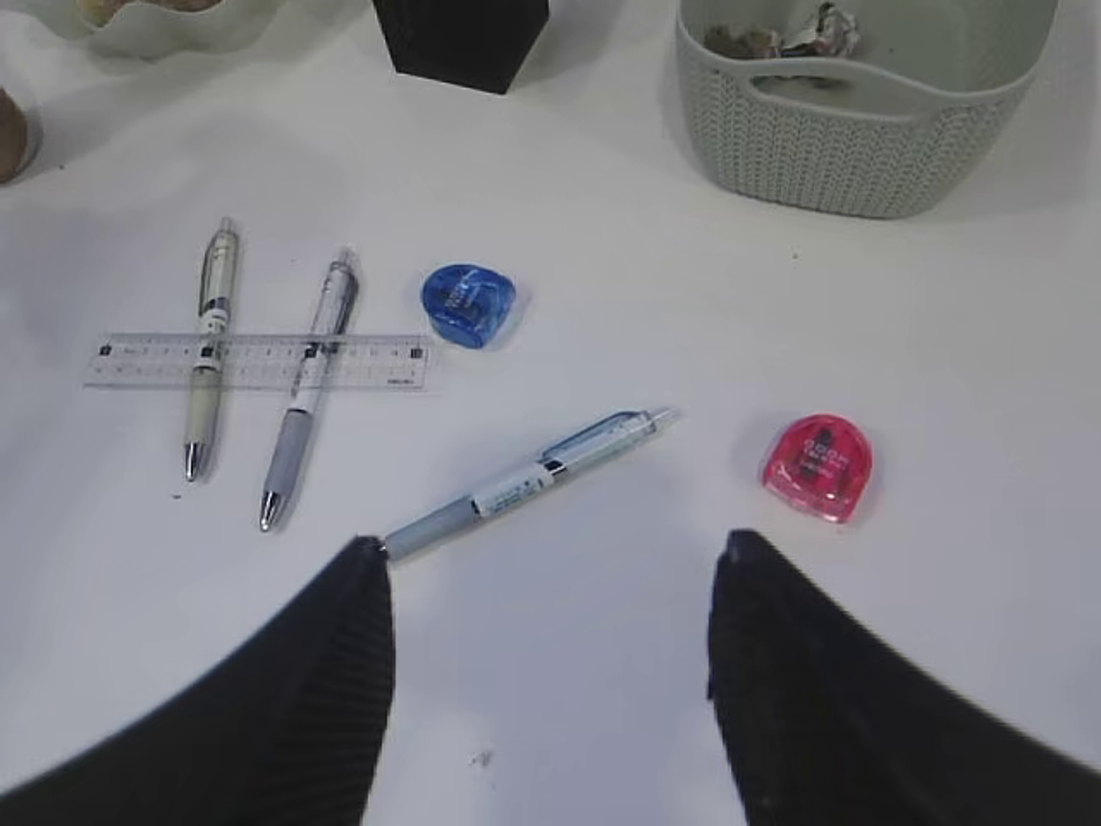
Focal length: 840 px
<question>How much is the width of the pink sharpener at (821, 467)?
(A) 2.5 cm
(B) 3.7 cm</question>
<answer>(B) 3.7 cm</answer>
<question>I'm about to grab the blue sharpener at (467, 305). How wide is it?
(A) 4.3 cm
(B) 2.1 cm
(C) 8.4 cm</question>
<answer>(A) 4.3 cm</answer>
<question>How far is the pink sharpener at (821, 467) from me, looking through this camera?
(A) 54.0 cm
(B) 33.3 cm
(C) 20.5 cm</question>
<answer>(B) 33.3 cm</answer>
<question>Work out how far the blue pen is from the camera's viewpoint.
(A) 35.0 cm
(B) 17.5 cm</question>
<answer>(A) 35.0 cm</answer>
<question>Depth reading at the blue sharpener at (467, 305)?
(A) 22.0 cm
(B) 38.8 cm</question>
<answer>(B) 38.8 cm</answer>
